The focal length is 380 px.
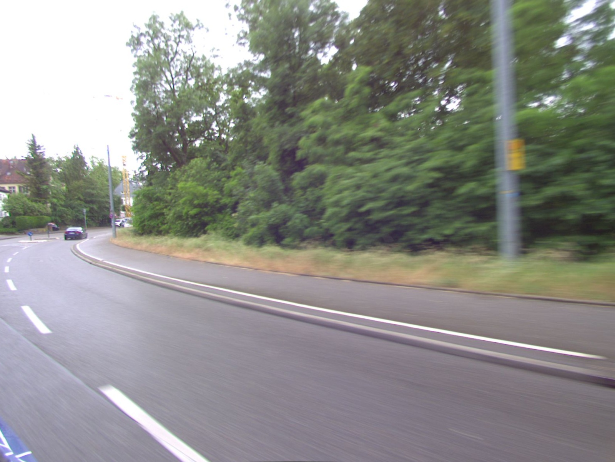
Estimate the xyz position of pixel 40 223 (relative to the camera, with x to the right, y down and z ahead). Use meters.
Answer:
(-43.41, -1.19, 61.00)

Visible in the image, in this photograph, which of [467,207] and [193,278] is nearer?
[467,207]

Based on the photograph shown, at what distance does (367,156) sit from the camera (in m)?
12.8

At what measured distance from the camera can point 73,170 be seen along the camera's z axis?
78.4 meters

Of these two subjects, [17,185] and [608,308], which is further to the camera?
[17,185]

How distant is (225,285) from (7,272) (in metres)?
10.9

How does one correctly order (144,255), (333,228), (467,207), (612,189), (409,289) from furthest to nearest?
(144,255)
(333,228)
(467,207)
(612,189)
(409,289)

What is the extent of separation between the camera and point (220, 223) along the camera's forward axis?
82.9 feet

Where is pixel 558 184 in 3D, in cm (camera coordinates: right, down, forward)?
(572, -103, 891)

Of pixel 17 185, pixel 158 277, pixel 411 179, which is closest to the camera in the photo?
pixel 411 179

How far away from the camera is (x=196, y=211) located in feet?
82.2

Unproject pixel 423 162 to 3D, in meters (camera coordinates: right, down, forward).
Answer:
(3.49, -2.01, 11.65)

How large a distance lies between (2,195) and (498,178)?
7630 cm

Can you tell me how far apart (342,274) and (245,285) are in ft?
8.20

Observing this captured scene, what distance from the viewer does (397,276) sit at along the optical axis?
8.81 metres

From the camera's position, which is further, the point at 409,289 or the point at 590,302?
the point at 409,289

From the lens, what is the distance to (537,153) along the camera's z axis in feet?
31.0

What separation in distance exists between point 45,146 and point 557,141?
81.7 metres

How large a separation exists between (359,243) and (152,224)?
84.4 ft

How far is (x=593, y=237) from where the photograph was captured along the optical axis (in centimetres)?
861

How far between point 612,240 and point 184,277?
1093 cm

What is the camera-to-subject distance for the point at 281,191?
1729cm

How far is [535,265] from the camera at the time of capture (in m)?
7.30
